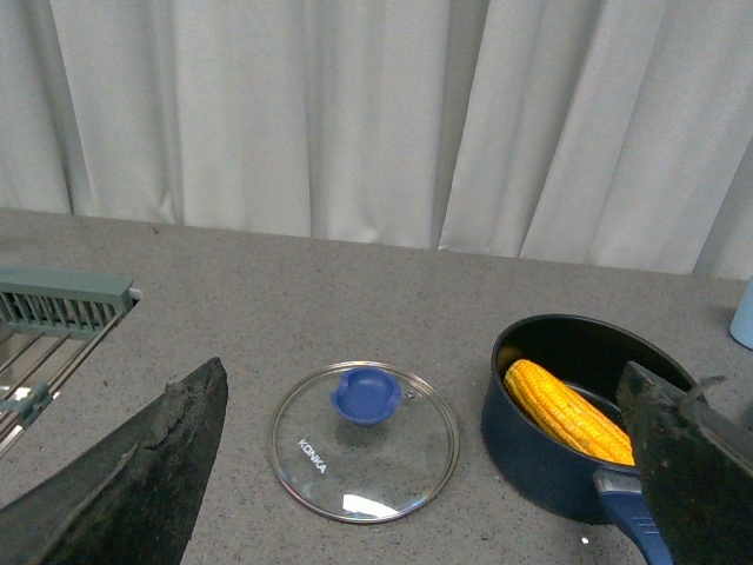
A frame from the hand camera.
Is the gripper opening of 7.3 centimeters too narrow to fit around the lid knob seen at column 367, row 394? no
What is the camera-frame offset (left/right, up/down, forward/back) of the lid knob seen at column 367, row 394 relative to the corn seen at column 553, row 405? left 15.4 centimeters; up 0.5 centimeters; forward 2.1 centimeters
